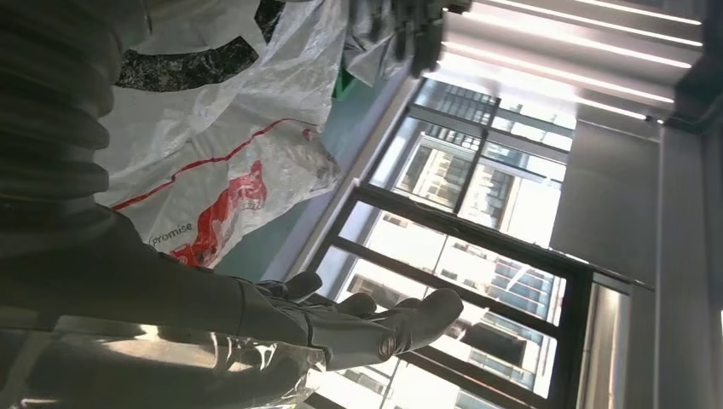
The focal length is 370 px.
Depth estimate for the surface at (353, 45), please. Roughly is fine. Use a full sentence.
In camera coordinates, the surface at (353, 45) has a depth of 46 centimetres.
